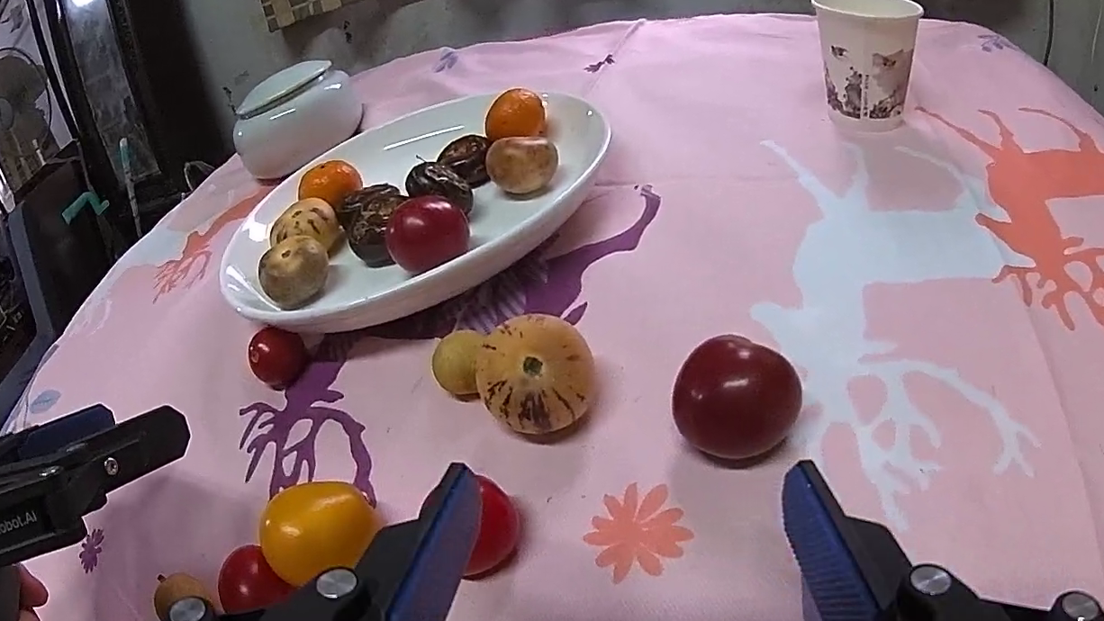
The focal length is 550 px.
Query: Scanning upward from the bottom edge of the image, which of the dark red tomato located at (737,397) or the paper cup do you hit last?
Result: the paper cup
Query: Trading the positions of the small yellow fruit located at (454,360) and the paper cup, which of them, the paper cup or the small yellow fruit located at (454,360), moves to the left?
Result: the paper cup
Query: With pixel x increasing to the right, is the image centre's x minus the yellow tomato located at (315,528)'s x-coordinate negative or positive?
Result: positive
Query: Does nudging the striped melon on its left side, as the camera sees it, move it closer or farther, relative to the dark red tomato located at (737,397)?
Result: closer
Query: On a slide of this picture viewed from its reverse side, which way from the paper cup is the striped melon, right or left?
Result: right
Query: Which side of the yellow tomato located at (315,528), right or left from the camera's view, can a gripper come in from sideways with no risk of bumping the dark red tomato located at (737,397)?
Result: left
